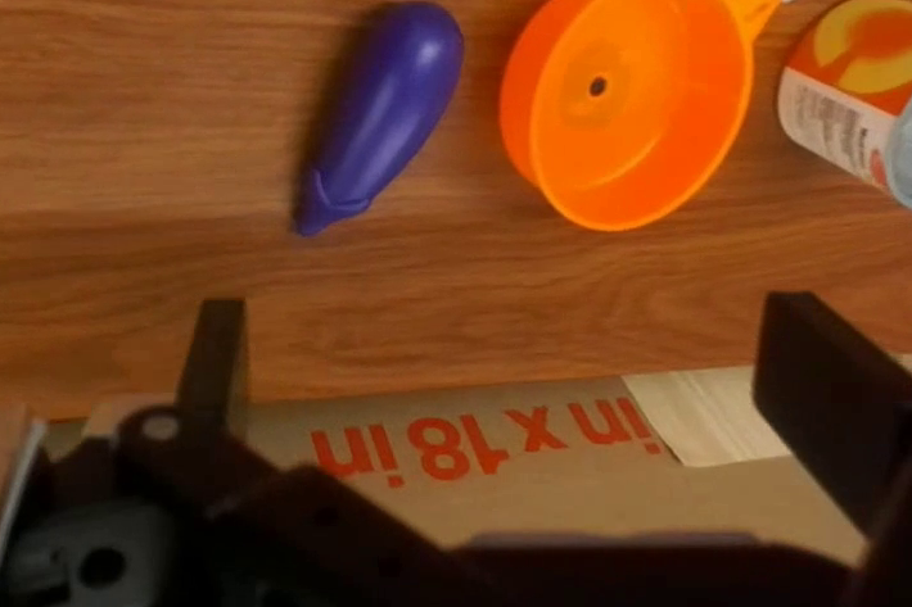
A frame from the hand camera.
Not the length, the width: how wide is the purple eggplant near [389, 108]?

2.9 cm

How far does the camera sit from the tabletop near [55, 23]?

27.2 cm

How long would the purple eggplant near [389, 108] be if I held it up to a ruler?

7.3 cm

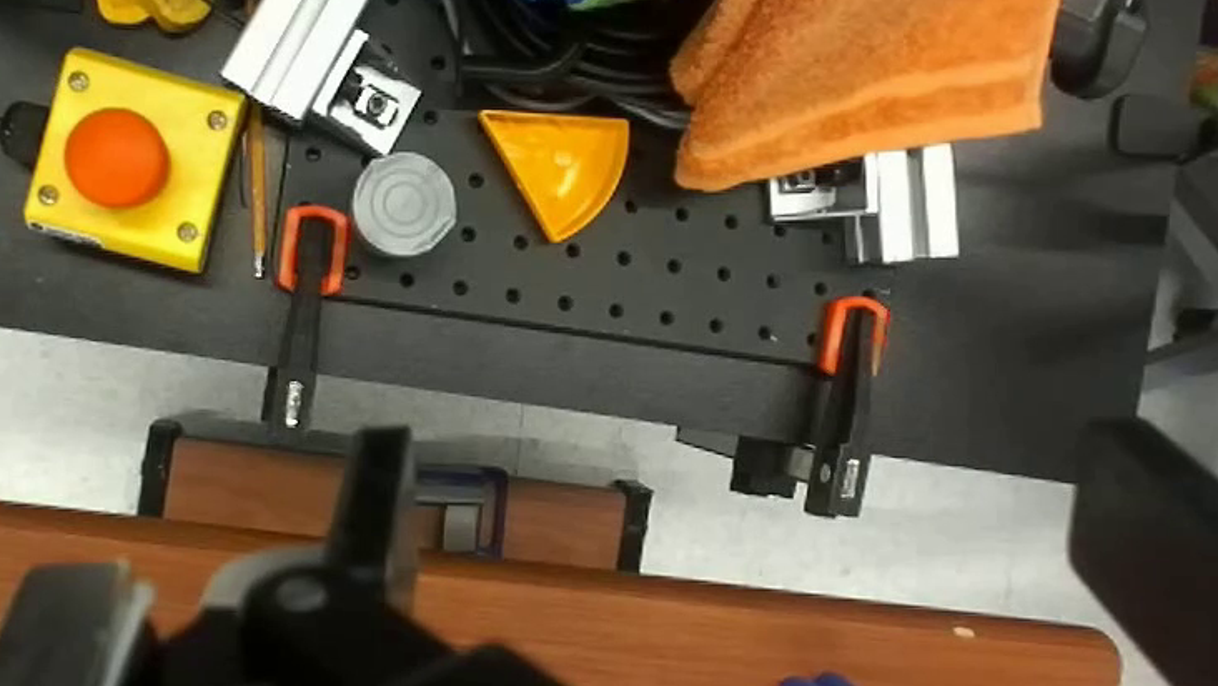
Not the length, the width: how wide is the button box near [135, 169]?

8.3 cm

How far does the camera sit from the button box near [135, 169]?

54.8 cm

